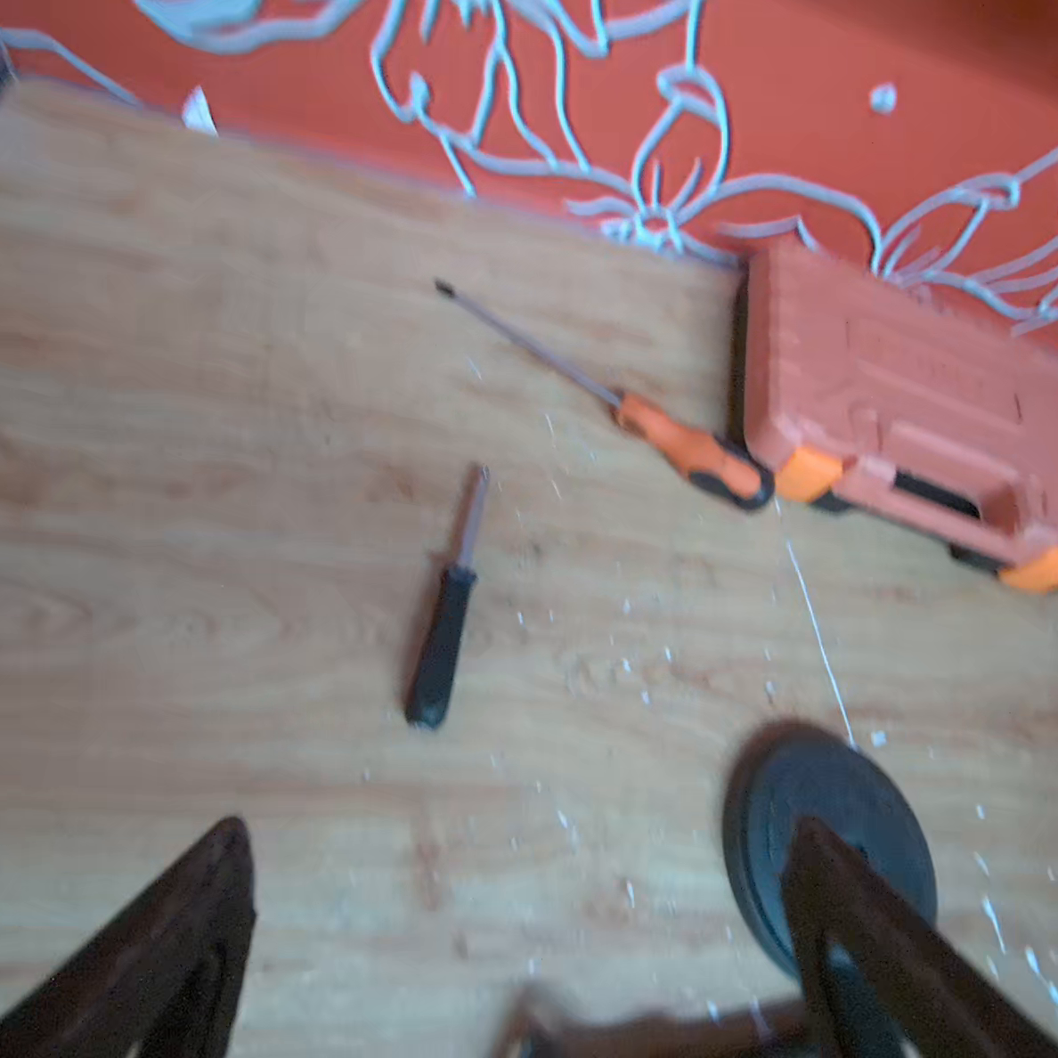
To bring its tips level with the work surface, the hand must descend 200mm.
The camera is 305mm above the work surface.
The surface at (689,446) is 25mm above the work surface.
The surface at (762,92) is 111mm above the work surface.
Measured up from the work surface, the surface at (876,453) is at 57mm.
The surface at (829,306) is 58mm above the work surface.
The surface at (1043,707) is 0mm above the work surface.
